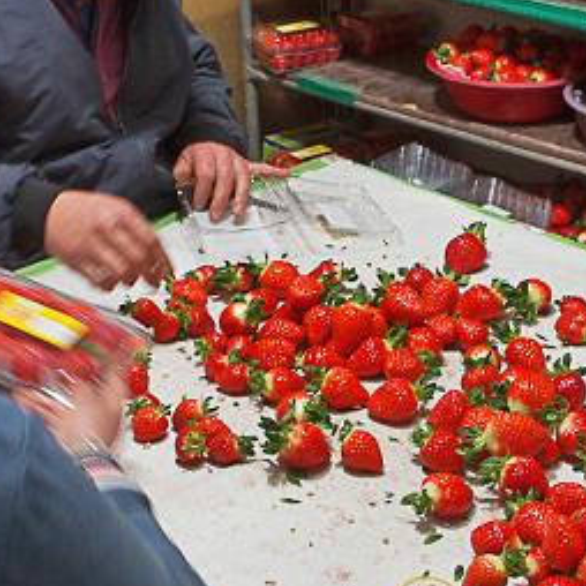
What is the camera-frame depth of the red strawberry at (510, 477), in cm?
153.1
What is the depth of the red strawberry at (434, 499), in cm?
153.2
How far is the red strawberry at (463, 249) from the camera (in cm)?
212.7
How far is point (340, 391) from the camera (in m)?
1.763
